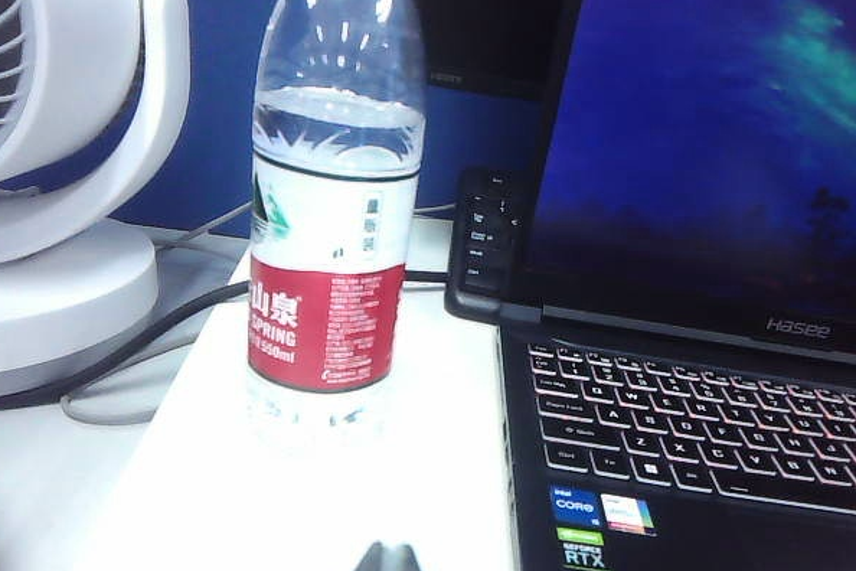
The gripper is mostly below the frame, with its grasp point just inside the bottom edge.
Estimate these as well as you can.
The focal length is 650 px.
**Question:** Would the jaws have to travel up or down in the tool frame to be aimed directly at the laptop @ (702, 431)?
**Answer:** down

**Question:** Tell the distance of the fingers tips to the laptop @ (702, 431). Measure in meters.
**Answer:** 0.259 m

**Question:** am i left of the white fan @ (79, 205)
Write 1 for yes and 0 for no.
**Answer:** 0

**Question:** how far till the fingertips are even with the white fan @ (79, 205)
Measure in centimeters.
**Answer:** 31.3 cm

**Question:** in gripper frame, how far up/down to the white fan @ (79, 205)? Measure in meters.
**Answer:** down: 0.073 m

